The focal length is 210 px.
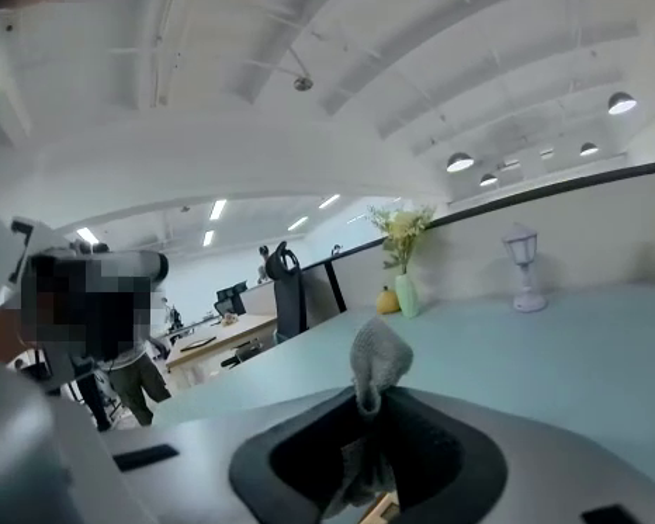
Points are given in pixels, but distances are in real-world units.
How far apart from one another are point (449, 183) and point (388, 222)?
623.8cm

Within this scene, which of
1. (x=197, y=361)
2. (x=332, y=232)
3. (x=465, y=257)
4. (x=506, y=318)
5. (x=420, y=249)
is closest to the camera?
(x=506, y=318)

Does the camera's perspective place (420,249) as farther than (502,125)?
No

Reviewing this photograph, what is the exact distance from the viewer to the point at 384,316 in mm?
646

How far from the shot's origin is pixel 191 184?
2.388 m

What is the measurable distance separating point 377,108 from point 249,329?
13.143 ft

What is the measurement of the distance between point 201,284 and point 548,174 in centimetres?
913.6

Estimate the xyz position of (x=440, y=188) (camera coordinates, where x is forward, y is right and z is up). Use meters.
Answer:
(5.417, 3.181, 2.197)

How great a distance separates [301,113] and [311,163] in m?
0.853

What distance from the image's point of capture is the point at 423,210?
0.522 m

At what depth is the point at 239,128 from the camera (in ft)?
9.028

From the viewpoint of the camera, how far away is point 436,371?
28.1 centimetres

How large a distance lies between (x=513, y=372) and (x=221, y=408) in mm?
551

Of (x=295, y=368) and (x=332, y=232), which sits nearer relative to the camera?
(x=295, y=368)

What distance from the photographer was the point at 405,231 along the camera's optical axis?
52.3 centimetres

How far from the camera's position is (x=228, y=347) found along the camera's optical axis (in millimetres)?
1188

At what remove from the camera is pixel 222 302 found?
3.078 metres

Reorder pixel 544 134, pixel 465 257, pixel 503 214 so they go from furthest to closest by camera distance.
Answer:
pixel 544 134 → pixel 465 257 → pixel 503 214

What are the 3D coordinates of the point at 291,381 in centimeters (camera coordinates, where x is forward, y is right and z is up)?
(43.2, -8.7, -25.8)

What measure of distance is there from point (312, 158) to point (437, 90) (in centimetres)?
254.8

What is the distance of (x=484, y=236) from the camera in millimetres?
459

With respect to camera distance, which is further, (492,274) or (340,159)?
(340,159)

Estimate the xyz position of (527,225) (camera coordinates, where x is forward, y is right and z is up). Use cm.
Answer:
(36.5, 47.0, 9.9)
